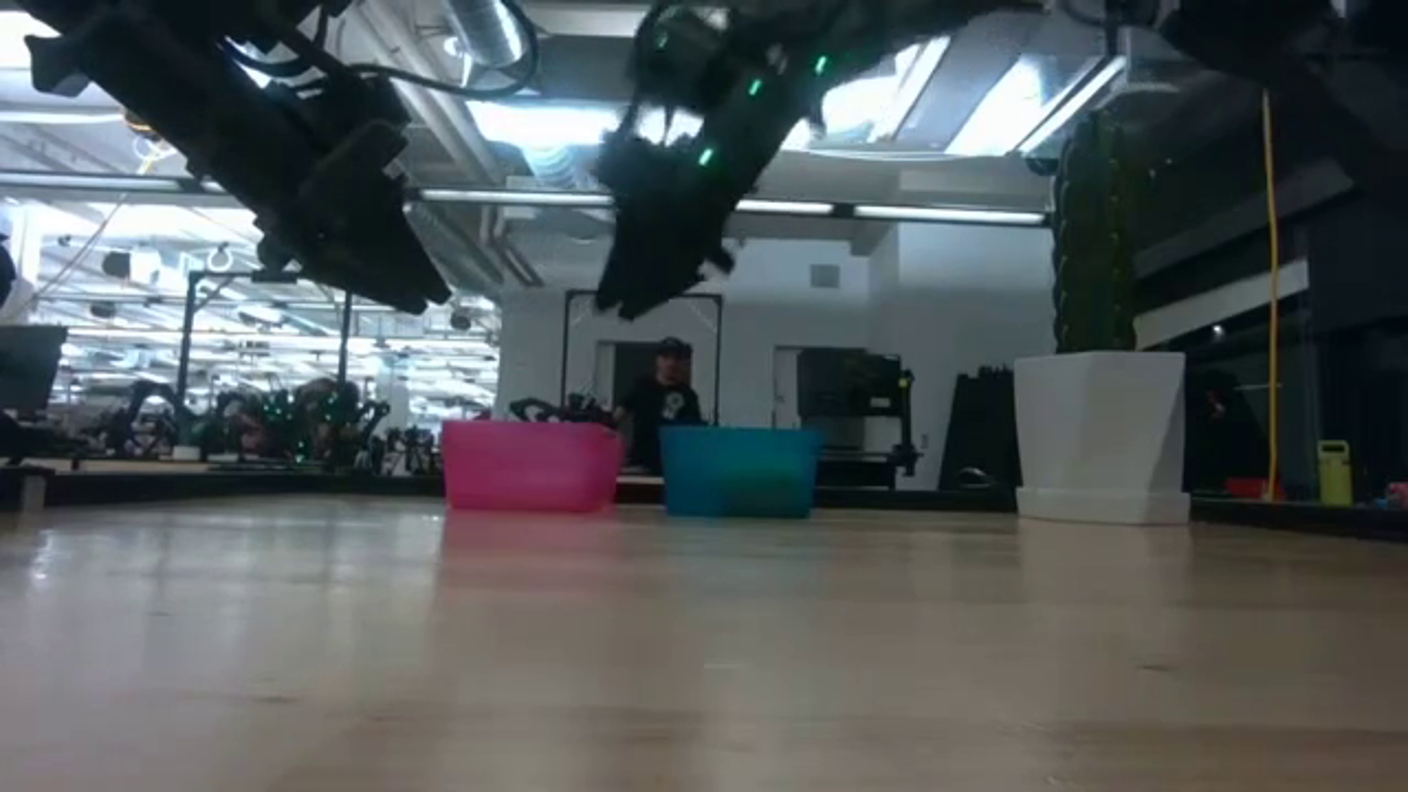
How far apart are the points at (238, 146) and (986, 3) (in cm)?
47.4
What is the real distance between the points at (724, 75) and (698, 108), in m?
0.033
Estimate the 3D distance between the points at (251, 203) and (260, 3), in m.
0.103
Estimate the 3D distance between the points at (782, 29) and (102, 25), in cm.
38.2
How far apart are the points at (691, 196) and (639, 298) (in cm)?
9.9
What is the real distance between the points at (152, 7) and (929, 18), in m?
0.457
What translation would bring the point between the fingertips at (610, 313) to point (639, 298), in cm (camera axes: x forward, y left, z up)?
1.8, -2.1, 1.5
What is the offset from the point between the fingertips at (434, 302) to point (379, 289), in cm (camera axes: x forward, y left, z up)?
0.1, 3.6, 0.9
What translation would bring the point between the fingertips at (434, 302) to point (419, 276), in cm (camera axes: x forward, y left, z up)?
-3.6, -0.4, 1.1
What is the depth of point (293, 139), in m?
0.396
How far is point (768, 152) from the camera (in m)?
0.525
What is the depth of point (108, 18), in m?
0.350
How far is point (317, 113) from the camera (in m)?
0.403
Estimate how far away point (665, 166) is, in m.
0.522
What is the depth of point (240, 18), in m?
0.369
